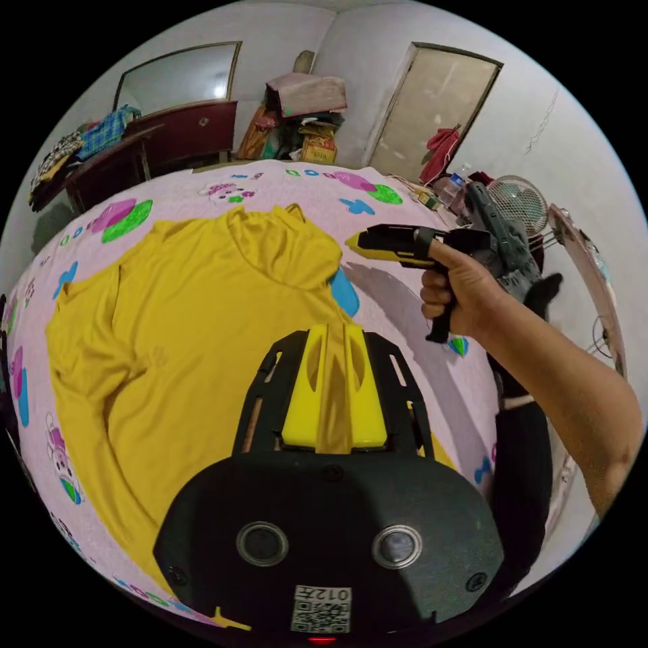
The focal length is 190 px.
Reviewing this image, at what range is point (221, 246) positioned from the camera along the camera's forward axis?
8.96 inches

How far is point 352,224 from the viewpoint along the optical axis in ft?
1.103

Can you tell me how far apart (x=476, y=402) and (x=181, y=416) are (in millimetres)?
391

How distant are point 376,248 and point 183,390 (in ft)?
0.813

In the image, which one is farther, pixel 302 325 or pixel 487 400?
pixel 487 400

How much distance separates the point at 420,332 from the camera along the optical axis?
257mm

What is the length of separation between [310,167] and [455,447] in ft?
2.323

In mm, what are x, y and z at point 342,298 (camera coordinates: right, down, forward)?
(22, -40, 245)

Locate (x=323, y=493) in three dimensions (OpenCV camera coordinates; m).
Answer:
(-0.001, 0.046, 0.041)

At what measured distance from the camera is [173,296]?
0.595 feet

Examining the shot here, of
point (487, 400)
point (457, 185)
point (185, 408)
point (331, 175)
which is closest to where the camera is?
point (185, 408)

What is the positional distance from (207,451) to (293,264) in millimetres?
231

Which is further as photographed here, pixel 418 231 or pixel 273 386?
pixel 418 231

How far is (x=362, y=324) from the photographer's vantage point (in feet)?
0.774

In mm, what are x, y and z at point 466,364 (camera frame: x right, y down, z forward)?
(231, 58, 260)

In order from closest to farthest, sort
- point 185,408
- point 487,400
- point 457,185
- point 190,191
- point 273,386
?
1. point 273,386
2. point 185,408
3. point 487,400
4. point 190,191
5. point 457,185

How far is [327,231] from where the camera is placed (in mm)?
304

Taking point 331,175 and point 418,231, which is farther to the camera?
point 331,175

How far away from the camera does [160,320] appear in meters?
0.166

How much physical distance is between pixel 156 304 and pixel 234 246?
12.8cm

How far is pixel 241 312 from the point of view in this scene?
0.197 metres

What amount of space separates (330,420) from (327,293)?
14.7 centimetres

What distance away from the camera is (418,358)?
237mm
